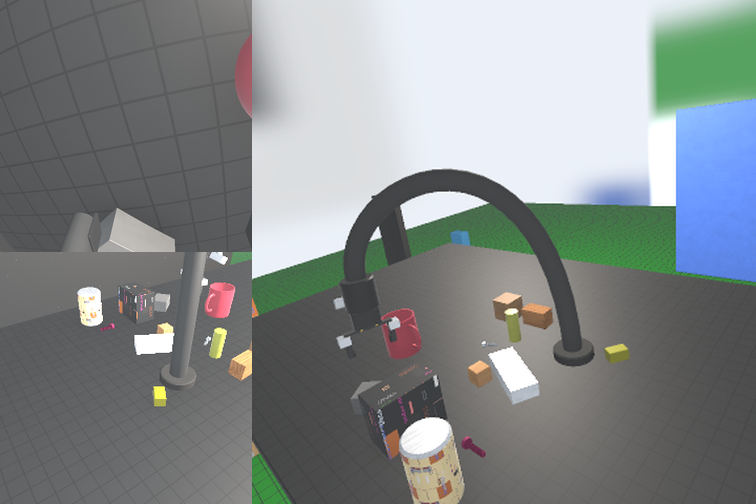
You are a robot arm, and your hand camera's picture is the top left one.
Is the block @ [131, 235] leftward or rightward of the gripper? Left
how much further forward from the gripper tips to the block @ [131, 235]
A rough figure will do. 5 centimeters
